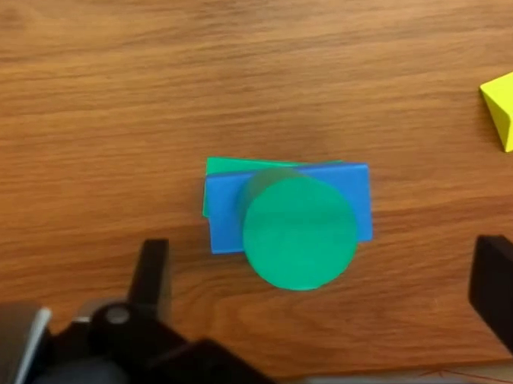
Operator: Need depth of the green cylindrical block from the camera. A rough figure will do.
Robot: 14 centimeters.
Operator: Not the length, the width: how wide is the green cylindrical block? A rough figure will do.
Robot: 3 centimeters.
